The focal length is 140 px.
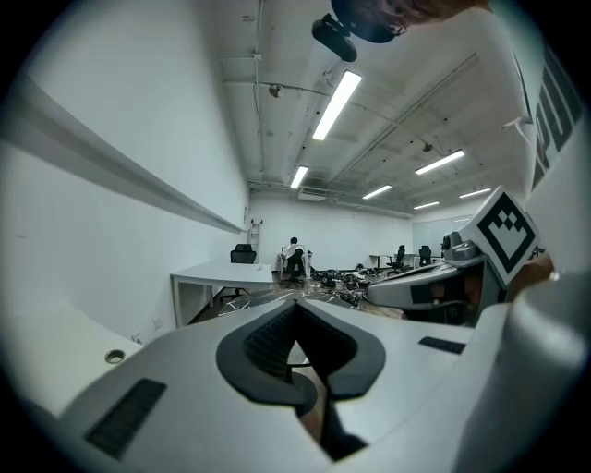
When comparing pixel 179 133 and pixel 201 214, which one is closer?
pixel 179 133

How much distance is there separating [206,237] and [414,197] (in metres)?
8.060

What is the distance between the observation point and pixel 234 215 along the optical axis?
2952mm

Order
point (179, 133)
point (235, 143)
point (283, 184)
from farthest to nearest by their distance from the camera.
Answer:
1. point (283, 184)
2. point (235, 143)
3. point (179, 133)

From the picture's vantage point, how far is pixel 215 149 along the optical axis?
153.8 cm

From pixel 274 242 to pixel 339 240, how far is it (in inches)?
97.88

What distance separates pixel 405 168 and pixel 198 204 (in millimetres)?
5471

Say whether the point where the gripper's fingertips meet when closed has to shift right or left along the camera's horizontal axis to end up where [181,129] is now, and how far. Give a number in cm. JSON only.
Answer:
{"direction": "left", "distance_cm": 91.5}

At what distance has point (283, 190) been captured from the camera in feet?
16.860

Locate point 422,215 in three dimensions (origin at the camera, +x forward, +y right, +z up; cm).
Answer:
(518.5, 603.8, 81.1)

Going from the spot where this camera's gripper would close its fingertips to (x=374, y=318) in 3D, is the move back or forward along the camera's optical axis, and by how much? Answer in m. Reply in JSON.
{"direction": "back", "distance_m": 0.046}

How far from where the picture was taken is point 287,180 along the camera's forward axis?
4442 mm

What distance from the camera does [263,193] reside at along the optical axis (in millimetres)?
5096

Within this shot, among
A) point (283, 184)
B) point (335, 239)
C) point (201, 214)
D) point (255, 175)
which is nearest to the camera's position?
point (201, 214)

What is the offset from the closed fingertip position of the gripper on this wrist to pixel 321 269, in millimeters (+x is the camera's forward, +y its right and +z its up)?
(4941, 1020, -1305)

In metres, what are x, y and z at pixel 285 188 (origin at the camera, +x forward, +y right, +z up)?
(4.894, -0.303, 1.590)

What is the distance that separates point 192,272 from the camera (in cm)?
124.2

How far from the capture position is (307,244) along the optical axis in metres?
5.089

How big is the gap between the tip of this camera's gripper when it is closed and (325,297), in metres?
0.987

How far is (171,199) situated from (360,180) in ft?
17.848

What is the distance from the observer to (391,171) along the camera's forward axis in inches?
152.60

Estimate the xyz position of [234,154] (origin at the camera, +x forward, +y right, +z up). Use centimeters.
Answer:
(242.6, -118.7, 154.8)

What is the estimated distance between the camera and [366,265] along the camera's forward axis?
535.8 centimetres

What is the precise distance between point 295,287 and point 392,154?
447.3cm

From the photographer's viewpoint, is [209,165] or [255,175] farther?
[255,175]

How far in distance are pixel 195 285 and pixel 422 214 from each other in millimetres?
8335

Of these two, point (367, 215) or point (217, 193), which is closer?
point (217, 193)
